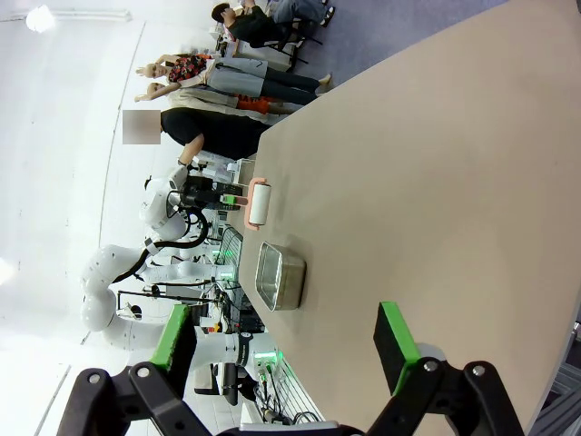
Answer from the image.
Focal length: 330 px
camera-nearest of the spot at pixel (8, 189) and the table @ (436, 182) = the table @ (436, 182)
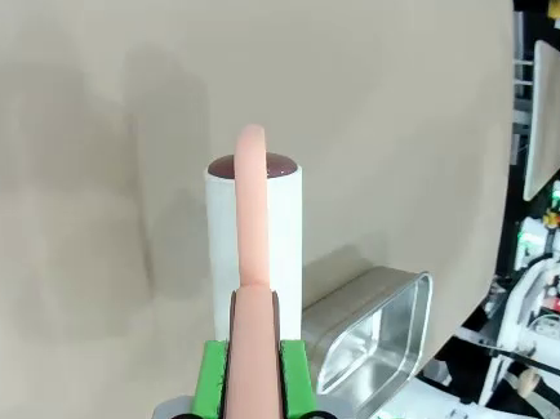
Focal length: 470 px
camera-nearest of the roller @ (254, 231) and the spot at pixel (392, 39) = the roller @ (254, 231)
